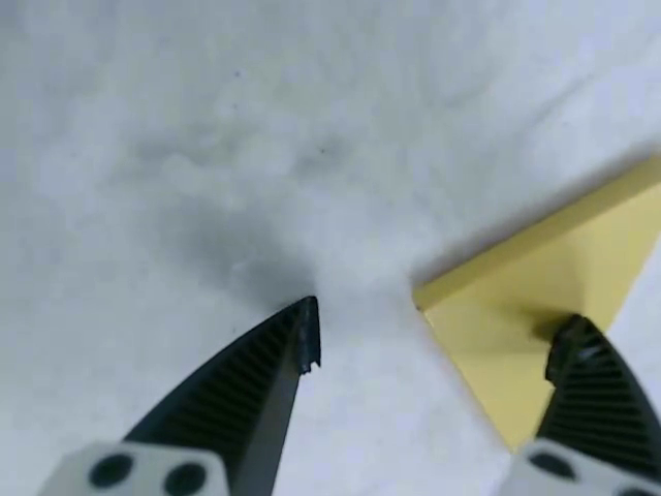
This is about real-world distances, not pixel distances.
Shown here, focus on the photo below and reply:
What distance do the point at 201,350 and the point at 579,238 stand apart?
0.379ft

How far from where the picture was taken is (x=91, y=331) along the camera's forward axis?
0.456ft

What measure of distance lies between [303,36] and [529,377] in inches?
4.81

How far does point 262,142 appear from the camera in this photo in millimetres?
121

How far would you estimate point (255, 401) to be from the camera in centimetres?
9.4

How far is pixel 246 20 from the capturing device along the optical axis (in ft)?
0.358

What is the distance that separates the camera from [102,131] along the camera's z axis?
11.6 cm

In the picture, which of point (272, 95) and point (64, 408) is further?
point (64, 408)

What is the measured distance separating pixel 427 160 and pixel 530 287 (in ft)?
0.159

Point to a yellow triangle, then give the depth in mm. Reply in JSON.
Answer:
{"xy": [528, 293], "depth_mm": 138}

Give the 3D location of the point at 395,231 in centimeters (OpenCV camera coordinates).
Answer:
(2.0, -0.3, 13.6)

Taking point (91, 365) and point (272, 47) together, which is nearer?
point (272, 47)

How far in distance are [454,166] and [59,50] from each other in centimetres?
10.2

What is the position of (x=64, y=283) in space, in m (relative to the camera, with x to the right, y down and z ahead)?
(-0.073, 0.012, 0.132)

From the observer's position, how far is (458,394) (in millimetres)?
163

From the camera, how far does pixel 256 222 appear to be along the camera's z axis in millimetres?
130

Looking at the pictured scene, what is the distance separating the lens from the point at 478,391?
0.505 ft
